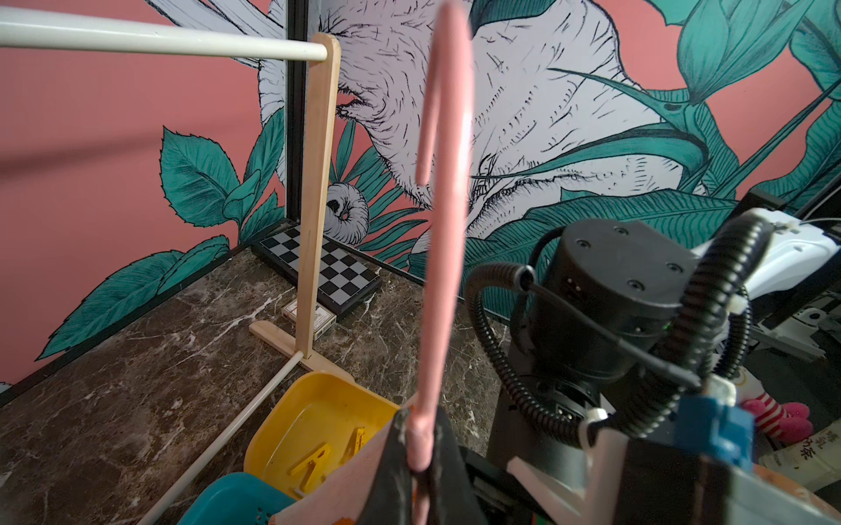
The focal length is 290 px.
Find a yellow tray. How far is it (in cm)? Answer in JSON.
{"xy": [325, 407], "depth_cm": 46.8}
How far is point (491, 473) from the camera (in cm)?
12.4
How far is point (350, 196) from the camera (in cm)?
81.8
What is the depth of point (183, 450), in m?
0.390
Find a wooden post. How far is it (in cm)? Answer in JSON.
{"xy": [319, 115], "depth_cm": 30.7}
